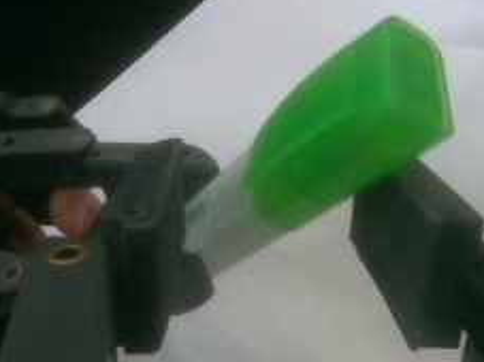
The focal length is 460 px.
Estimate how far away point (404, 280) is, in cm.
7.5
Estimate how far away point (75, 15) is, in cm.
97.6
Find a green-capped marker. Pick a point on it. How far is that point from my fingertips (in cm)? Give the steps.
Where the fingertips would meet: pixel (264, 178), depth ≈ 11.2 cm
Green-capped marker: pixel (361, 116), depth ≈ 6.7 cm
Forward = object depth − fingertip depth = 6.7 − 11.2 = -4.5 cm
Right of the fingertips ≈ 1.1 cm
Down from the fingertips ≈ -1.2 cm
Total distance = √(forward² + right² + down²) = √((-4.5)² + 1.1² + (-1.2)²) = 4.8 cm
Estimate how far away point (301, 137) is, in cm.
7.7
